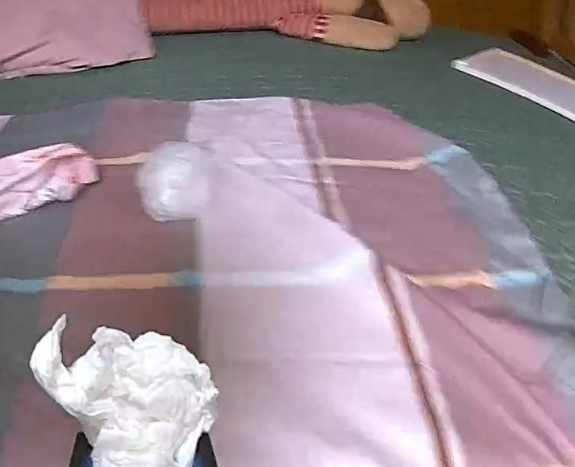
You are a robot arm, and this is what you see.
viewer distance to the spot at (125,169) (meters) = 0.52
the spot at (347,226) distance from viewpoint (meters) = 0.47
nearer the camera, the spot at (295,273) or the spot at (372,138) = spot at (295,273)
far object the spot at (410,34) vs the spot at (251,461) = spot at (410,34)
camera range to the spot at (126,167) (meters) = 0.52
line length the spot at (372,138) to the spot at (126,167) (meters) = 0.30
